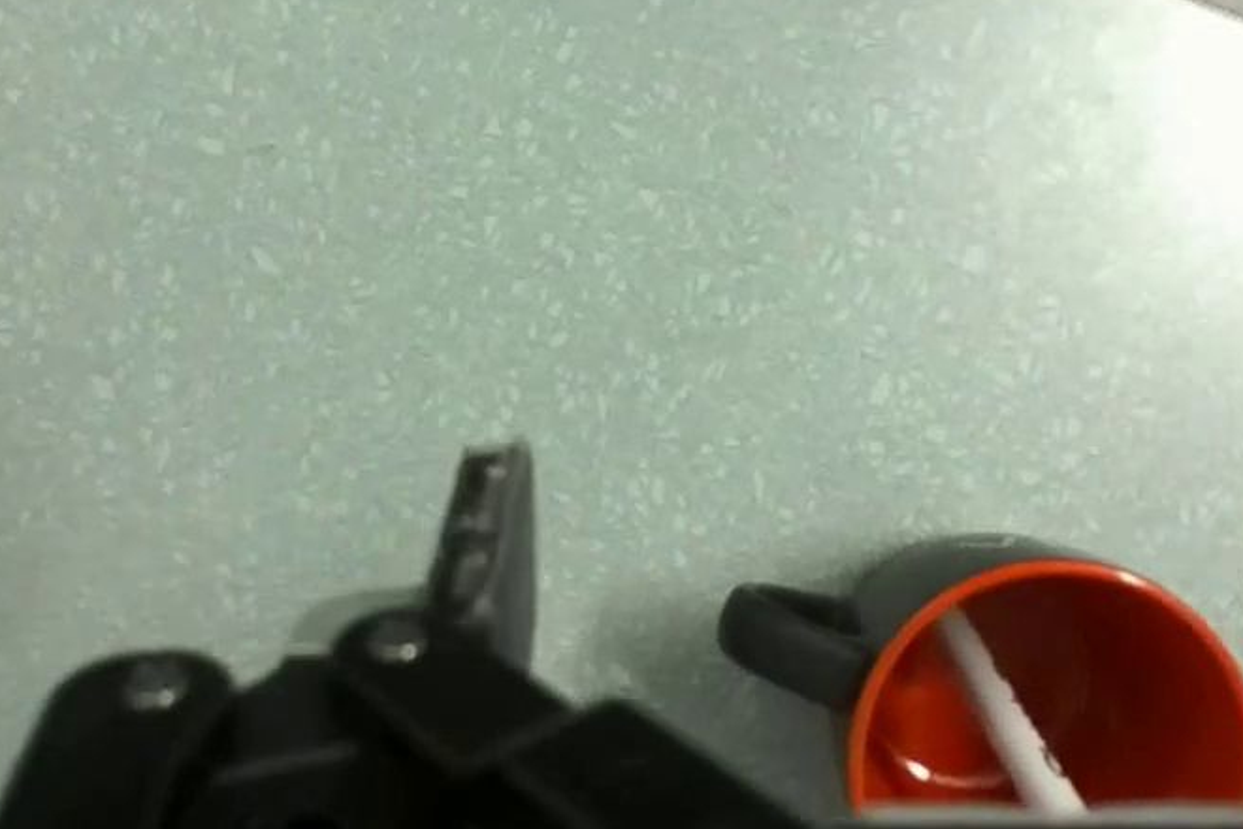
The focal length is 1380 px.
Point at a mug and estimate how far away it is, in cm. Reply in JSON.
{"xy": [1117, 667], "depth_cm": 33.2}
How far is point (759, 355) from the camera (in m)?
0.383
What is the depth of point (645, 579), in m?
0.386
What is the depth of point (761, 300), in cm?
38.2
